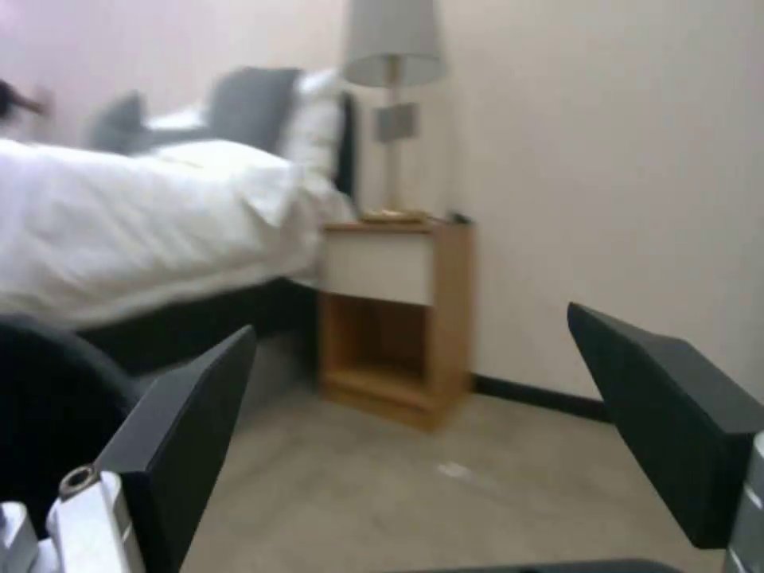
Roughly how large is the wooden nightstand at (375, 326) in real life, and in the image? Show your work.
Physical size ≈ 48.2 cm
Edges: (320, 326), (470, 327)
Size in the image = √((470 - 320)² + (327 - 326)²) = 150 px
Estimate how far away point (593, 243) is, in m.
1.125
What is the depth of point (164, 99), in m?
2.210
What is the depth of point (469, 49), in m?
1.269
